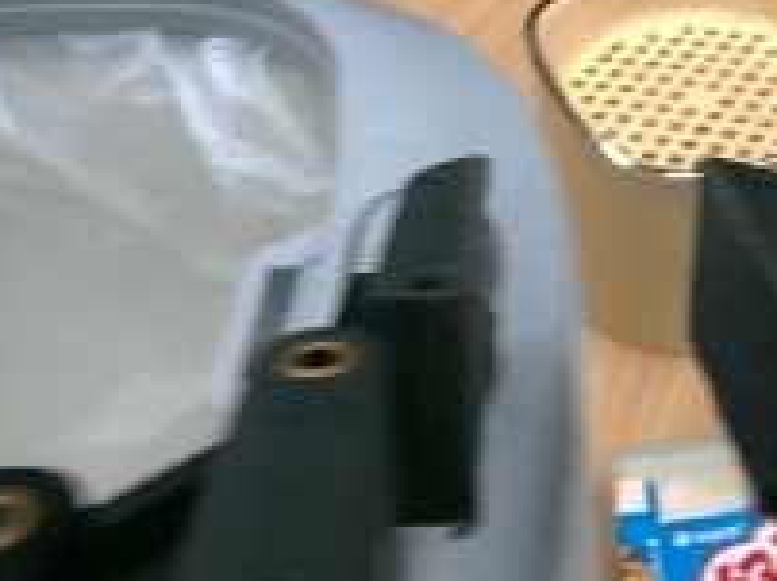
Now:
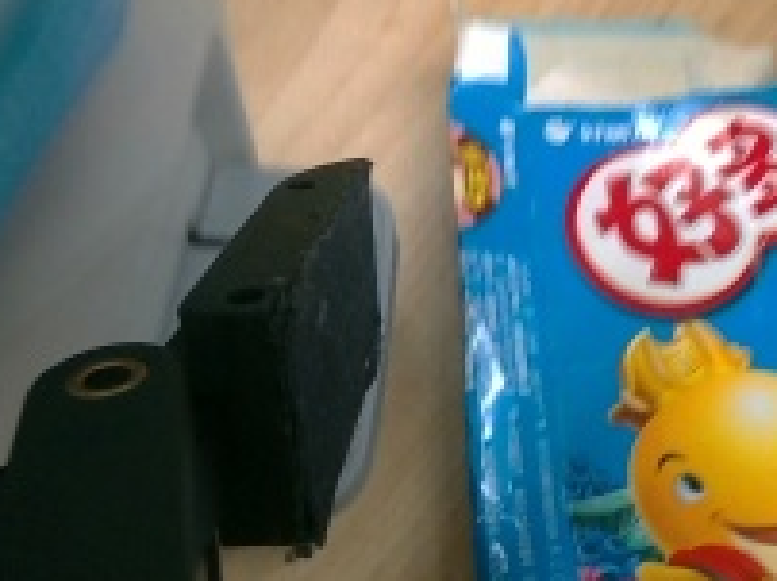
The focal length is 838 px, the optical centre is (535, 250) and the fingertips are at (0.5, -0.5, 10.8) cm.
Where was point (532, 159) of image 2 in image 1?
[670, 560]
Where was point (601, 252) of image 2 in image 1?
out of view
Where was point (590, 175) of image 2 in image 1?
[705, 565]
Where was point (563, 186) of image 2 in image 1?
[691, 576]
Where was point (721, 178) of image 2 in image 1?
out of view
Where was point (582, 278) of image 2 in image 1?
out of view
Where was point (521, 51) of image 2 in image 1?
[652, 491]
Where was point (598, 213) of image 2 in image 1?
out of view
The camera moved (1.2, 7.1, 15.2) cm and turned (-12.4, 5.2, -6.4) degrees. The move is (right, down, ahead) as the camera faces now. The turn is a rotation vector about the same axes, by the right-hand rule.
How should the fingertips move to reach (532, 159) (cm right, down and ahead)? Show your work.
In image 1: (670, 560)
Lens distortion: small
Corrected for the turn = (670, 560) rotated by (12.4, -5.2, 6.4) degrees = (564, 373)
Shift in y = 373 - 159 = 214 px
Pixels from centre = 373 - 250 = 123 px
Depth = (focal length · move down - pixels from centre · move ahead) / shift = (838 · 7.1 - 123 · 15.2) / 214 = (5949.8 - 1869.6) / 214 = 4080.2 / 214 = 19.1 cm
Right of the camera = (x - centre x) · depth / focal length = (532 - 535) · 19.1 / 838 = -0.1 cm
Down from the camera = (y - centre y) · depth / focal length = (159 - 250) · 19.1 / 838 = -2.1 cm
From the fingertips = (right, down, depth) - fingertips = (-0.1, -2.1, 19.1) - (0.5, -0.5, 10.8) = (-0.6, -1.6, 8.3) cm
Would closing now pinch that exact spot? no
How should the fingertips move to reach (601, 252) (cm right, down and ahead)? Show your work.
In image 1: out of view, so can't triangulate
Depth by eye ≈ 18.0 cm
Right of the camera = (x - centre x) · depth / focal length = (601 - 535) · 18.0 / 838 = 1.4 cm
Down from the camera = (y - centre y) · depth / focal length = (252 - 250) · 18.0 / 838 = 0.0 cm
From the fingertips = (right, down, depth) - fingertips = (1.4, 0.0, 18.0) - (0.5, -0.5, 10.8) = (0.9, 0.5, 7.2) cm
Would closing now pinch that exact spot? no
